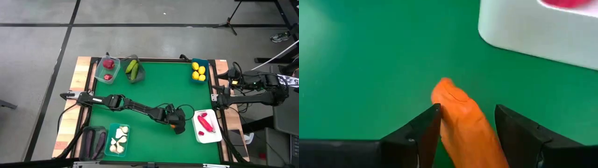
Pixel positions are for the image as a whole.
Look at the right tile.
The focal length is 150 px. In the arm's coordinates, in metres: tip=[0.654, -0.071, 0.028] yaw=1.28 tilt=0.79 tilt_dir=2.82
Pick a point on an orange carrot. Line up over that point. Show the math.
Orange carrot: pixel (465, 122)
Where the gripper would land: (463, 111)
Gap right in the image ≈ 0.001 m
Gap up in the image ≈ -0.009 m
Image right, in the arm's axes = (cos(yaw), sin(yaw)) = (cos(1.28), sin(1.28)) = (0.287, 0.958)
Image up, in the arm's axes = (-sin(yaw), cos(yaw)) = (-0.958, 0.287)
Move = gap right * image right + gap up * image up = 0.001 * (0.287, 0.958) + (-0.009) * (-0.958, 0.287) = (0.009, -0.002) m
New position = tip + move = (0.654, -0.071) + (0.009, -0.002) = (0.663, -0.073) m
Length of the move = sqrt(0.009^2 + (-0.002)^2) = 0.009 m
Lined up before the move (within 0.02 m)? 0.009 < 0.02, so yes
